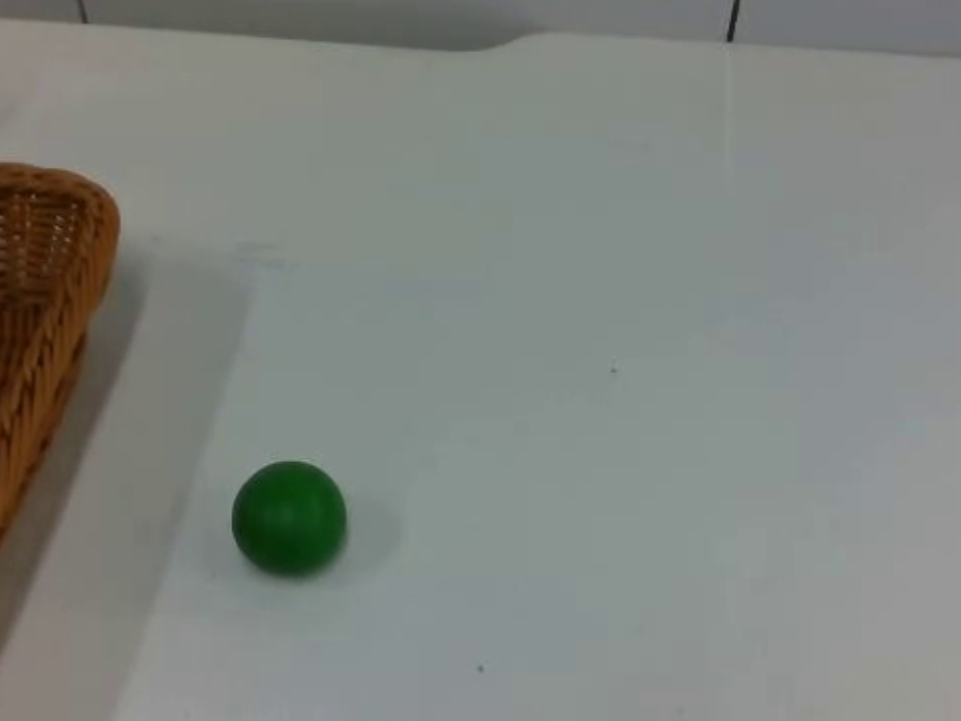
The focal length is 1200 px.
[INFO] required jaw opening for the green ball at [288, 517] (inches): 1.8
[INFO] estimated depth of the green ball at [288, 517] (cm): 45.5
